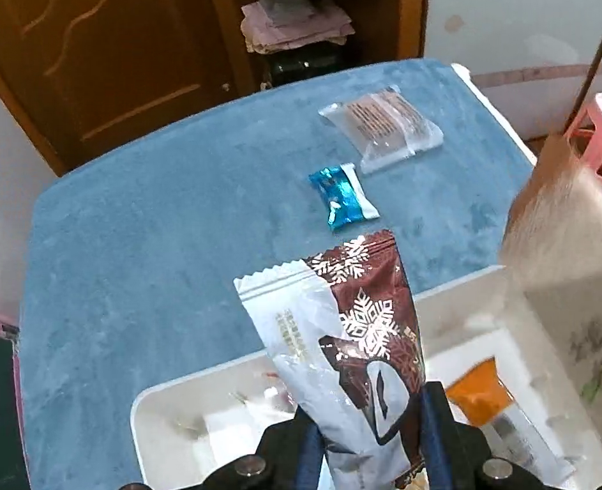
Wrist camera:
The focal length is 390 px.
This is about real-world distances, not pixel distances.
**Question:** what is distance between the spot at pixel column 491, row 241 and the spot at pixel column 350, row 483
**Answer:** I'd say 327 millimeters.

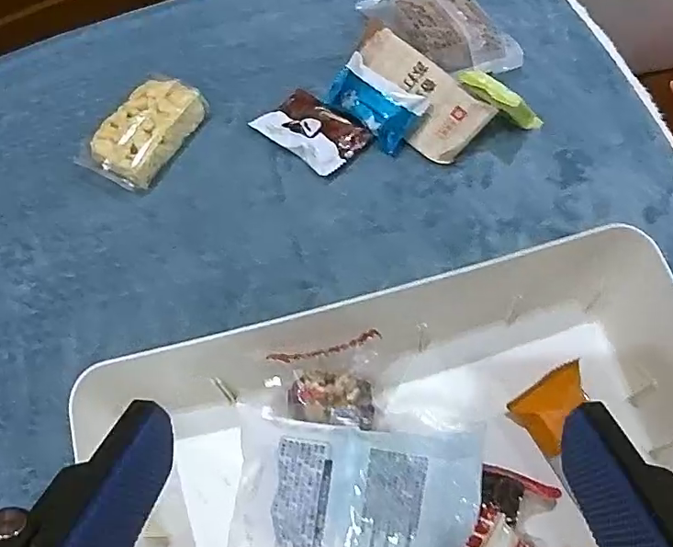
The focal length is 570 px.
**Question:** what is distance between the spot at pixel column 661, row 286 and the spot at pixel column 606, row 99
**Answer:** I'd say 227 millimeters.

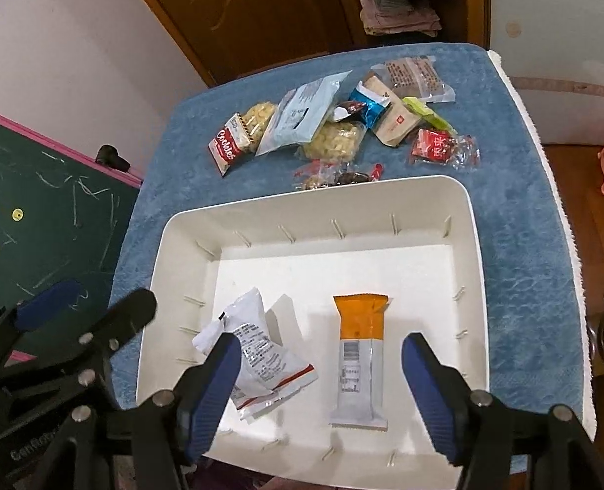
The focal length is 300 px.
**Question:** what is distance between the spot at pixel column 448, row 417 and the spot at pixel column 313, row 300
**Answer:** I'd say 249 millimeters.

